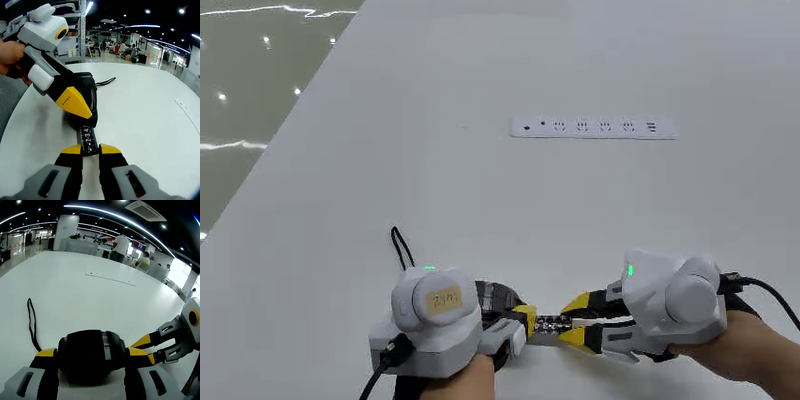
Am I right that the spot at column 89, row 137 is closer to the camera than the spot at column 72, row 133, or not? Answer: yes
Which of these is closer to the viewer: the spot at column 112, row 29 or the black blade at pixel column 86, row 138? Reply in plain English. Answer: When the spot at column 112, row 29 and the black blade at pixel column 86, row 138 are compared by distance to the camera, the closer is the black blade at pixel column 86, row 138.
Taking 70 mm as the threshold, is the case at pixel column 84, row 94 beyond it from the camera? Answer: yes
